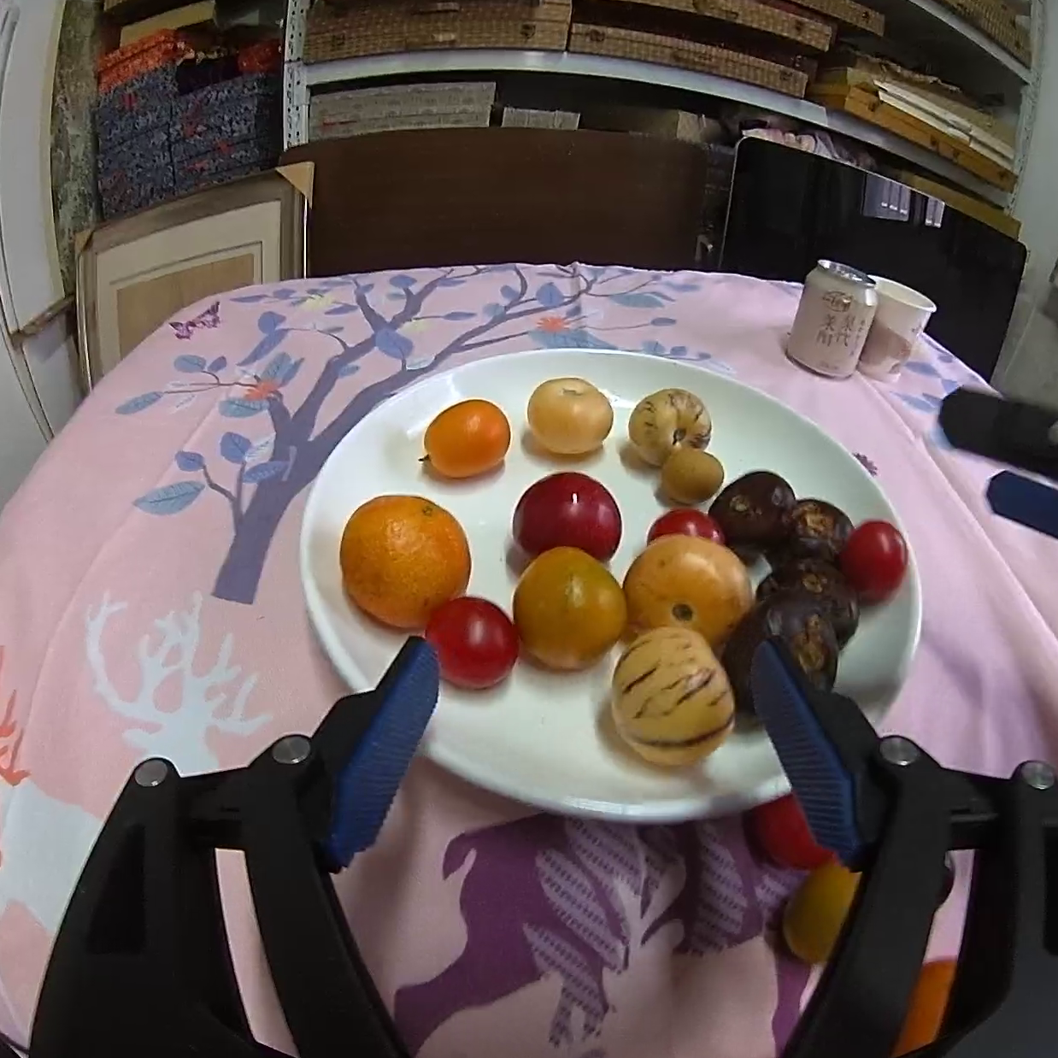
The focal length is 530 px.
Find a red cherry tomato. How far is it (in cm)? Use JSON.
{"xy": [475, 642], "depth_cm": 15.7}
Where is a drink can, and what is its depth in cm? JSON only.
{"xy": [837, 310], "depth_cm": 37.2}
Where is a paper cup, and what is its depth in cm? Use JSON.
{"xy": [902, 310], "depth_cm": 37.6}
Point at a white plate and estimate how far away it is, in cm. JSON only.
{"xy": [527, 738], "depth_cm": 15.5}
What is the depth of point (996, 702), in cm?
18.4
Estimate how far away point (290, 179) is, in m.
0.762
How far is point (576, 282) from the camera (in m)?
0.476
